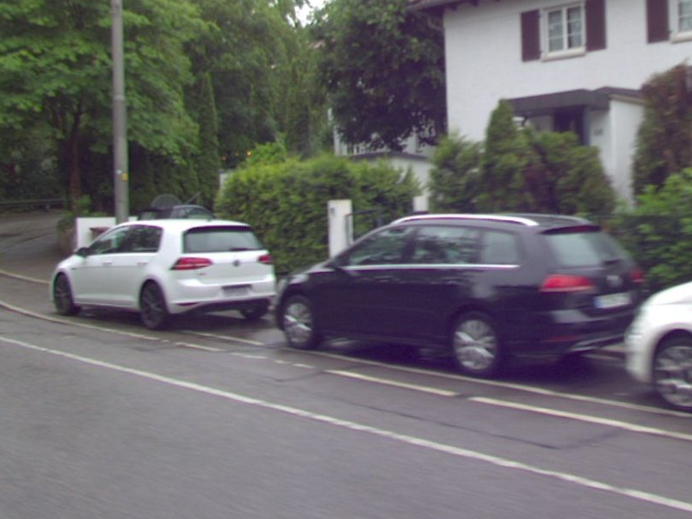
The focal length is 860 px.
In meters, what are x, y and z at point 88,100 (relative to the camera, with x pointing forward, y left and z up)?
(25.65, 7.26, 4.46)

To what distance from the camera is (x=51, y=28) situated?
25.0 meters

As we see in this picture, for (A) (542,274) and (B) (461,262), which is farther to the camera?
(B) (461,262)

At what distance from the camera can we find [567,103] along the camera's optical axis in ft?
58.6

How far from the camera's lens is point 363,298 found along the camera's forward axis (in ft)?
28.4

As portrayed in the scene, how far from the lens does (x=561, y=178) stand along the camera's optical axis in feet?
42.9

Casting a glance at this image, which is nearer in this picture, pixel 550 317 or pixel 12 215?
pixel 550 317

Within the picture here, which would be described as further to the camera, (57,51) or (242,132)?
(242,132)

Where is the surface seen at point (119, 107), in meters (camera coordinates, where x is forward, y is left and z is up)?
(26.02, 6.51, 4.36)

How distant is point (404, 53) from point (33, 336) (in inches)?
711

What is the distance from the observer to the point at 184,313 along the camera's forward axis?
11582 millimetres

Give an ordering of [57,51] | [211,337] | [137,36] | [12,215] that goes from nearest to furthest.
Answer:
[211,337], [57,51], [137,36], [12,215]

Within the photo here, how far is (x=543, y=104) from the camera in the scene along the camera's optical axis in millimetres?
18374

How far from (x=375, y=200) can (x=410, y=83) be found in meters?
8.66

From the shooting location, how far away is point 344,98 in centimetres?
2871

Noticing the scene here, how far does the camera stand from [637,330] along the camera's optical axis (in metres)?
6.73

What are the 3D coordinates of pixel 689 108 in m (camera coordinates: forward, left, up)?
(13.10, -5.53, 2.35)

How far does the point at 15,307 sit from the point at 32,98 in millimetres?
9286

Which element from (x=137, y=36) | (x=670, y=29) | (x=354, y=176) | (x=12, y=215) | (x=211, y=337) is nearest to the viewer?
(x=211, y=337)

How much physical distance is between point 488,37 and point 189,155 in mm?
11022

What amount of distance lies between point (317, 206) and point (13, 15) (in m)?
13.9

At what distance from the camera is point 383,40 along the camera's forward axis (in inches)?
1078

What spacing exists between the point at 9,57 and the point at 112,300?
15.2 meters
